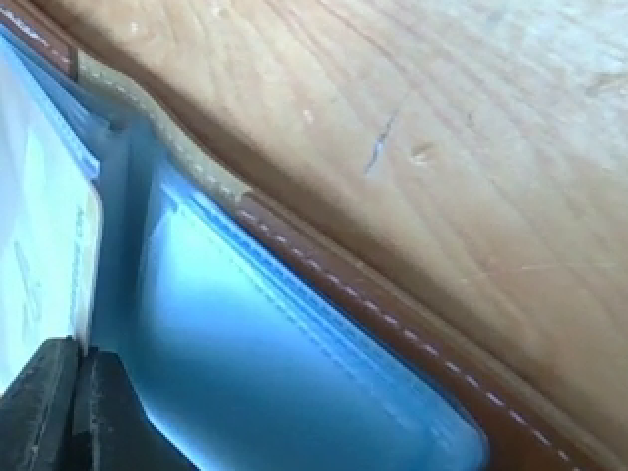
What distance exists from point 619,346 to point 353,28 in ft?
0.150

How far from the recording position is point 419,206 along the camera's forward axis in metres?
0.108

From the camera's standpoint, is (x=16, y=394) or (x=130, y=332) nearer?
(x=16, y=394)

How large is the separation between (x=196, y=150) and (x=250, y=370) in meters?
0.033

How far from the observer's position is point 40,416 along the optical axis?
101 millimetres

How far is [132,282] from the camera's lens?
5.50 inches

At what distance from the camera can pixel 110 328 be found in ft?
0.471

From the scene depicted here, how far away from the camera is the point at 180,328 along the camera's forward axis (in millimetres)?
133

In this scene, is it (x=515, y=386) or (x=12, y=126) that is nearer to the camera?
(x=515, y=386)

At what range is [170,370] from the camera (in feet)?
0.450

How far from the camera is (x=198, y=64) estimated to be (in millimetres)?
127

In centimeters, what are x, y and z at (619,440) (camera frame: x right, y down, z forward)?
(3.1, 2.2, 9.9)

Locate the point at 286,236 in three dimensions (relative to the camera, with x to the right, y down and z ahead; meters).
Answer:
(-0.004, 0.000, 0.118)

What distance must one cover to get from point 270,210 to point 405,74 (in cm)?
2.8

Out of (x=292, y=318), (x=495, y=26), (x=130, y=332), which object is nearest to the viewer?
(x=495, y=26)

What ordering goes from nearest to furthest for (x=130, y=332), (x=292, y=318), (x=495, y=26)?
(x=495, y=26) → (x=292, y=318) → (x=130, y=332)

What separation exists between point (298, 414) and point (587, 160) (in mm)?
51

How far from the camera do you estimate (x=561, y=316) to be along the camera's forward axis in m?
0.100

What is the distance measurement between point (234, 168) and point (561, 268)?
0.049 m

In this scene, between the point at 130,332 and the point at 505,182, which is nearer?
the point at 505,182

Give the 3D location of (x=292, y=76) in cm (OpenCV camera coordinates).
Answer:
(-0.3, -2.1, 11.5)

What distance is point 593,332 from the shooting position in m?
0.098

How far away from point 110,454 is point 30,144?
0.251 feet
